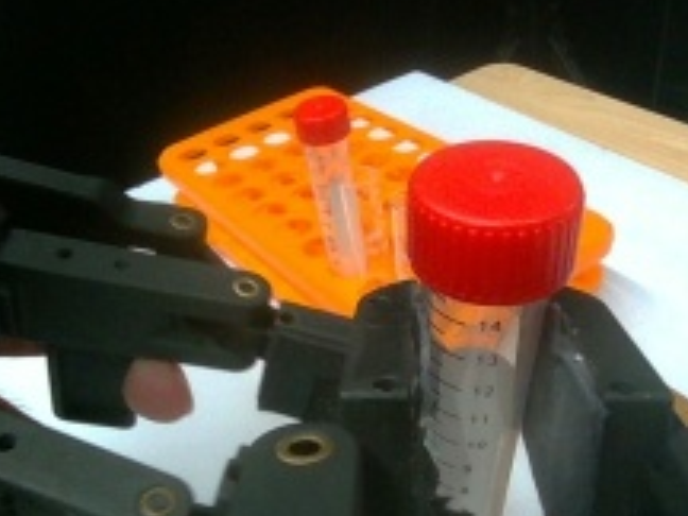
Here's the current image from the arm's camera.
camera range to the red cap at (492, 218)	7 cm
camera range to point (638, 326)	31 cm
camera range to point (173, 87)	114 cm
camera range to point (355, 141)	41 cm
